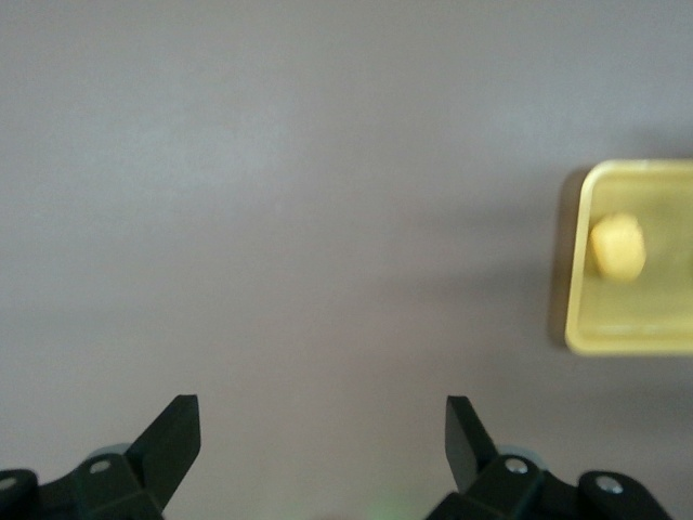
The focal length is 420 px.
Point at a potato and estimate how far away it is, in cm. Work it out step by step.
Location: (617, 238)
Endpoints: (610, 214), (627, 280)
Apparent size = sqrt((627 - 610)^2 + (280 - 214)^2) = 68 px
True size: about 9.1 cm
Depth = focal length * true size / apparent size = 420 * 9.1 / 68 = 56.2 cm
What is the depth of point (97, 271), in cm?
58.1
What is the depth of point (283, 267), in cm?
58.0
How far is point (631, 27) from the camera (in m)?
0.523
